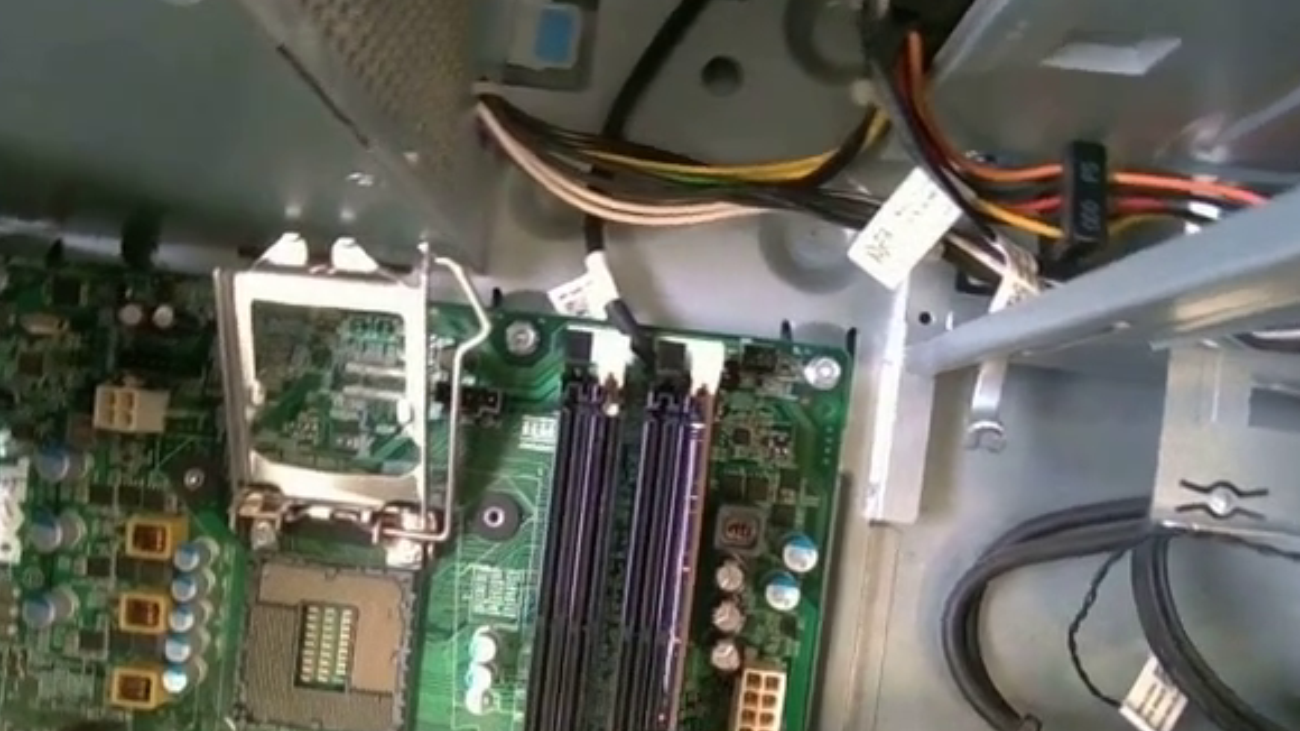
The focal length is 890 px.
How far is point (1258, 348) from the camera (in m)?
0.165
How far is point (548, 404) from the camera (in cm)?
21.4
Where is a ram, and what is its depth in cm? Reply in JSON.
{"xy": [678, 550], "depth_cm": 19.9}
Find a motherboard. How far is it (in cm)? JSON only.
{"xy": [68, 682], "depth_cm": 22.1}
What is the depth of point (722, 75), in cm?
22.0
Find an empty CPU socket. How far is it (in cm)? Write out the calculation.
Location: (335, 640)
Endpoints: (244, 638), (404, 658)
Size in pixels = sqrt((404 - 244)^2 + (658 - 638)^2) = 161 px
True size: about 4.0 cm
Depth = focal length * true size / size in pixels = 890 * 4.0 / 161 = 22.1 cm
